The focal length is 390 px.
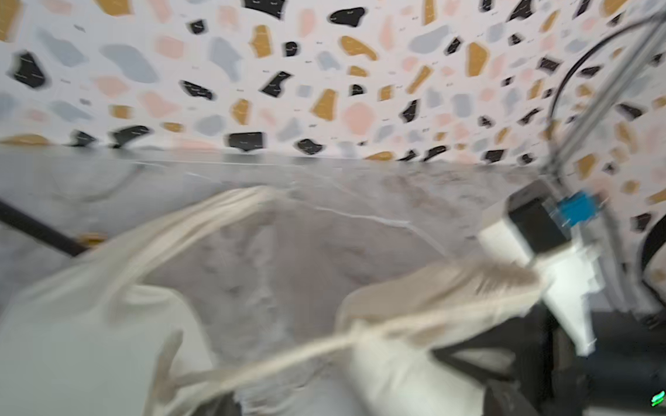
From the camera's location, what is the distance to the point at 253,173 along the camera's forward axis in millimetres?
554

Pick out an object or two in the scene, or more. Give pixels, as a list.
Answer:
- drawstring [282,358]
- soil bag [422,401]

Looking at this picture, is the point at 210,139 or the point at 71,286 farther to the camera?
the point at 210,139

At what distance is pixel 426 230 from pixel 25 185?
0.489m

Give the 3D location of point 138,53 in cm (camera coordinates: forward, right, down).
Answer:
(44.3, -21.3, -16.1)

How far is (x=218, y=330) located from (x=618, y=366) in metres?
0.331

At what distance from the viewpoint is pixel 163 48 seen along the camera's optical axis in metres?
0.447

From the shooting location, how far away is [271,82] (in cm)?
52.1

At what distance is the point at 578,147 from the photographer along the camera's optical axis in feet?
2.551

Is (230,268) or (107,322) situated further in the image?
(230,268)

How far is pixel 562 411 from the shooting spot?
0.680 ft

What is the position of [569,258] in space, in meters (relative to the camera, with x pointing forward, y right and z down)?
(0.204, 0.127, 0.025)

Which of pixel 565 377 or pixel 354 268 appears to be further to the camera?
pixel 354 268

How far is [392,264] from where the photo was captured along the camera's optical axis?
51.8 cm

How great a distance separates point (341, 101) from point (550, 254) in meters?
0.421

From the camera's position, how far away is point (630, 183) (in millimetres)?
693

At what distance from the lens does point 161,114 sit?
0.504 m

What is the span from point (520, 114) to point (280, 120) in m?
0.456
